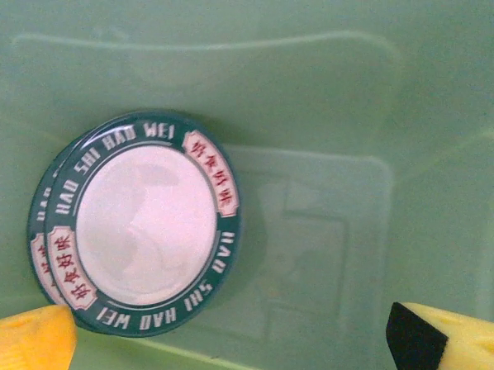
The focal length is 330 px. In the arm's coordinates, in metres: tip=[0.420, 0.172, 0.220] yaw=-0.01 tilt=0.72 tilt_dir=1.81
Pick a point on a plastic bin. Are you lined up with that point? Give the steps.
Plastic bin: at (337, 99)
Spot straight below the gripper: (279, 291)
Offset right in the image ~ 0.050 m
Offset up in the image ~ 0.121 m
Image right, in the arm's axes = (cos(yaw), sin(yaw)) = (cos(-0.01), sin(-0.01)) = (1.000, -0.010)
Image up, in the arm's axes = (-sin(yaw), cos(yaw)) = (0.010, 1.000)
Move = offset right * image right + offset up * image up = 0.050 * (1.000, -0.010) + 0.121 * (0.010, 1.000) = (0.051, 0.120) m
Target = tip + move = (0.420, 0.172) + (0.051, 0.120) = (0.471, 0.292) m
Distance to move = sqrt(0.051**2 + 0.120**2) = 0.130 m
Lined up (within 0.02 m)? 0.130 >= 0.02, so no
